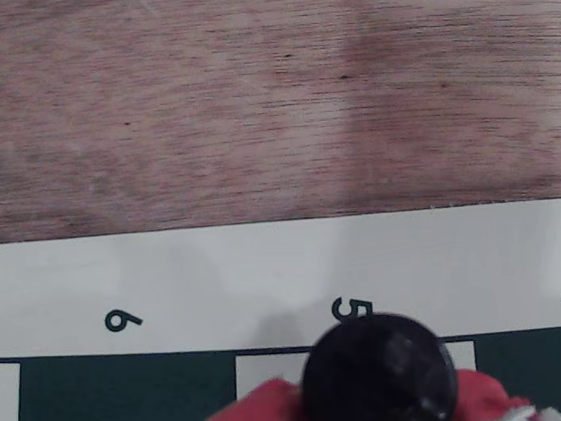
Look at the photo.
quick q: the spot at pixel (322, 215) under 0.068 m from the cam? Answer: no
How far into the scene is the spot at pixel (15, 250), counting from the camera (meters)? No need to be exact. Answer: 0.17 m
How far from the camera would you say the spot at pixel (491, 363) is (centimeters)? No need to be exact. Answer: 15 cm
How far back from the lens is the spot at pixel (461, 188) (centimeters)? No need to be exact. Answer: 16 cm
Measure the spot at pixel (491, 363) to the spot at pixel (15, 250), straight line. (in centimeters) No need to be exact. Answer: 8 cm
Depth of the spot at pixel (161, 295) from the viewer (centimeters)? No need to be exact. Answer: 16 cm
